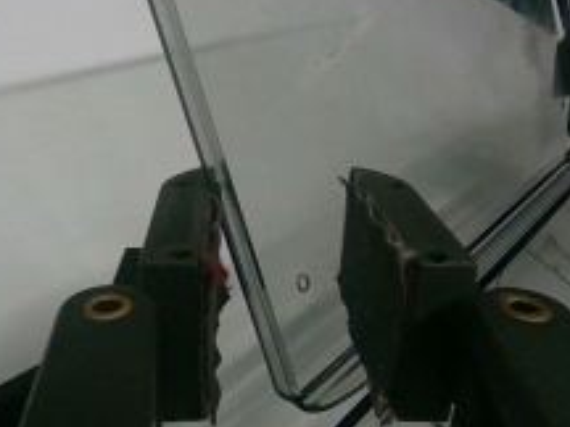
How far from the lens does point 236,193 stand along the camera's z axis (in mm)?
95

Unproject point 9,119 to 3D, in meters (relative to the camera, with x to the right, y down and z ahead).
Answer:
(-0.093, -0.032, 0.184)

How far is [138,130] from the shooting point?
205mm

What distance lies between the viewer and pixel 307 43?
115 mm

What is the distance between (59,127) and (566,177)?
0.553 feet

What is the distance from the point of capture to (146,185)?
7.35 inches

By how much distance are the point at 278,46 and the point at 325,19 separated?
20 millimetres

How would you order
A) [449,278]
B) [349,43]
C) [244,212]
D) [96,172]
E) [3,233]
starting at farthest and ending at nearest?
[96,172], [3,233], [349,43], [244,212], [449,278]

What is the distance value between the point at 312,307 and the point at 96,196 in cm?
9.9

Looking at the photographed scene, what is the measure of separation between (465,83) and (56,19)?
16.9 cm

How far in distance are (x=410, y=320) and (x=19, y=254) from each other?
0.383ft

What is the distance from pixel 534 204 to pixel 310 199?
0.098 metres

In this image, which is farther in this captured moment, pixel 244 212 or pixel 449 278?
pixel 244 212

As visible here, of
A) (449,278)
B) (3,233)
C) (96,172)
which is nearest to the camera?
(449,278)

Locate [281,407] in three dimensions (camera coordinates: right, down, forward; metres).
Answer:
(-0.001, 0.050, 0.148)

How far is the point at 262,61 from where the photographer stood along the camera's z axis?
10.4 centimetres

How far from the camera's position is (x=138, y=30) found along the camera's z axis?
9.98 inches

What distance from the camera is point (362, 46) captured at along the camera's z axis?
134 mm

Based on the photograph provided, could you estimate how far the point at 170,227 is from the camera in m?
0.079

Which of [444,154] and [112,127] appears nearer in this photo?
[444,154]

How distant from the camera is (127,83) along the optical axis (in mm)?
222

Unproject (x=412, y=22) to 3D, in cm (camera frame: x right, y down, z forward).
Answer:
(3.4, -5.2, 15.7)
